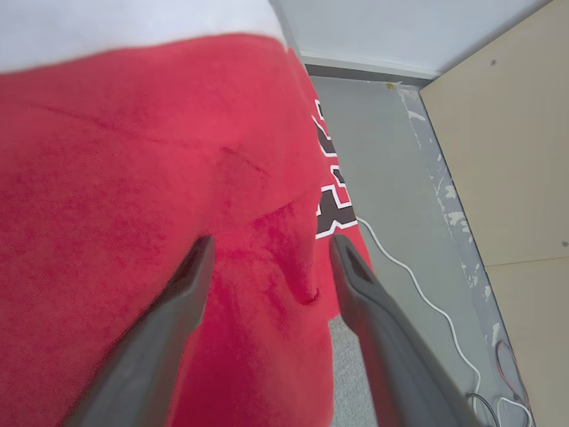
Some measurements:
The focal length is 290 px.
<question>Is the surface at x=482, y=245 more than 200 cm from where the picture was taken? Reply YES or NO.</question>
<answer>NO</answer>
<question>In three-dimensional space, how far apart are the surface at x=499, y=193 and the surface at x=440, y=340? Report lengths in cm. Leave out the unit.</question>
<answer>44.7</answer>
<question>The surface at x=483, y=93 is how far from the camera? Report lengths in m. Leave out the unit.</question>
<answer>0.804</answer>
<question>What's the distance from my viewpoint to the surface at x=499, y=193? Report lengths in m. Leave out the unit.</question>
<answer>0.805</answer>
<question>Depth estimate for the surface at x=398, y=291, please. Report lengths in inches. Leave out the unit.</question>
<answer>25.3</answer>
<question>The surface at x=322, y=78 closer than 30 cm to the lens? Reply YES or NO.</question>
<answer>NO</answer>
